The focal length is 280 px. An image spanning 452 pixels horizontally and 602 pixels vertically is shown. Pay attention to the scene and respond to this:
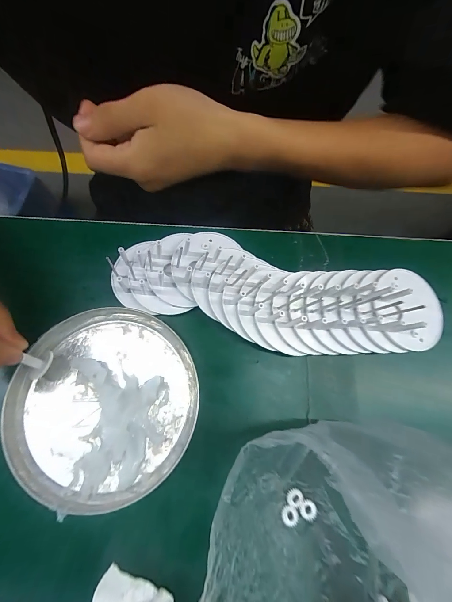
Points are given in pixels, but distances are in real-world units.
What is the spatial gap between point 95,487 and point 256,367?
131mm

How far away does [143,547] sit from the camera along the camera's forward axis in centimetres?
17.3

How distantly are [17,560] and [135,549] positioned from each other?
2.72 inches

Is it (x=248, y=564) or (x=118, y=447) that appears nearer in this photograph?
(x=248, y=564)

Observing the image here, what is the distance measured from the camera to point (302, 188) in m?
0.470

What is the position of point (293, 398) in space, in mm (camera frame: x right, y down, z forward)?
(48, 70, 201)

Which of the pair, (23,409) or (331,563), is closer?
(331,563)

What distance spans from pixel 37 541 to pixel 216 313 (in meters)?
0.179

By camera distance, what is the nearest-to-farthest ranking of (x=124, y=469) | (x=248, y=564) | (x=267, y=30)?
(x=248, y=564)
(x=124, y=469)
(x=267, y=30)

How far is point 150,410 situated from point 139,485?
0.045 meters

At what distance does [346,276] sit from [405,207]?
93.2 cm

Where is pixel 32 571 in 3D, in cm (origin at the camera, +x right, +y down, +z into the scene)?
(-11.4, 15.9, 16.4)

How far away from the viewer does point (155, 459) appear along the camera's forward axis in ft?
0.609

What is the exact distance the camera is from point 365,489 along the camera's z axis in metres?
0.109

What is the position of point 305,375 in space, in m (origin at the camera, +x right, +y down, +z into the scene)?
(0.059, 0.055, 0.205)

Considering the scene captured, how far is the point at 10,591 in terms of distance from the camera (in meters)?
0.160

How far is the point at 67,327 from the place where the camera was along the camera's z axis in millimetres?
207

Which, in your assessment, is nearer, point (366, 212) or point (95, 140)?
point (95, 140)

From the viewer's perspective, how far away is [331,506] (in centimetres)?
17.4

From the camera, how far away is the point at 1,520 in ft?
0.577

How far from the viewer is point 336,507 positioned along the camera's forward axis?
173 millimetres

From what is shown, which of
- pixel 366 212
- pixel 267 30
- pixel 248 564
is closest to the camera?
pixel 248 564
